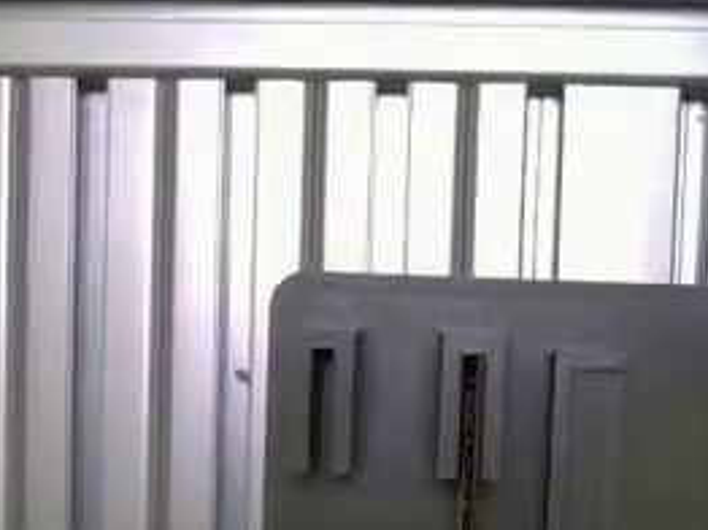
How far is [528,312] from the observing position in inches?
10.71

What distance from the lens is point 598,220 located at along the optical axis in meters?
0.281

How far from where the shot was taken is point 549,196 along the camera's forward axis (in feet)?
0.930

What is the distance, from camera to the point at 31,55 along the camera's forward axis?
0.295 m

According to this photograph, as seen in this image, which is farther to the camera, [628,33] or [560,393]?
[628,33]

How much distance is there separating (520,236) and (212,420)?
9.5 cm

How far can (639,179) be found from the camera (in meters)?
0.281

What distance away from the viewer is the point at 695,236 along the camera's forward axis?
0.280 meters

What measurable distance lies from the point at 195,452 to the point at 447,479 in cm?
6.8

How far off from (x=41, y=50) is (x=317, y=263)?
9.3cm

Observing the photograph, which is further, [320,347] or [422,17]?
[422,17]

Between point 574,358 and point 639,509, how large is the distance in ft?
0.142

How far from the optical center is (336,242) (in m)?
0.285

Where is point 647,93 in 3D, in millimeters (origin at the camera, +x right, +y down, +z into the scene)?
(76, -43, 283)

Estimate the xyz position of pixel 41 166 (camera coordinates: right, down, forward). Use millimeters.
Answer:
(-83, -26, 293)

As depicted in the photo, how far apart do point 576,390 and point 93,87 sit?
0.151 meters

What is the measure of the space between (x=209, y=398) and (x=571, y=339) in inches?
3.79

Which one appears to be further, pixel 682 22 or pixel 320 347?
pixel 682 22

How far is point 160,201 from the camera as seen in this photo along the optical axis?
0.290 m

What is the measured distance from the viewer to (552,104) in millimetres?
286

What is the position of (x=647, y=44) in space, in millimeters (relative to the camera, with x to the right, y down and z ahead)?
(76, -56, 284)
